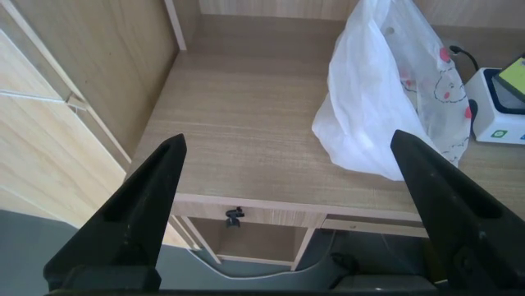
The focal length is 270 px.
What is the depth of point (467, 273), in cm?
7.9
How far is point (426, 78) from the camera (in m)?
0.467
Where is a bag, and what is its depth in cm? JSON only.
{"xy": [396, 90], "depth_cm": 33.9}
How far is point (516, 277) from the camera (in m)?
0.064
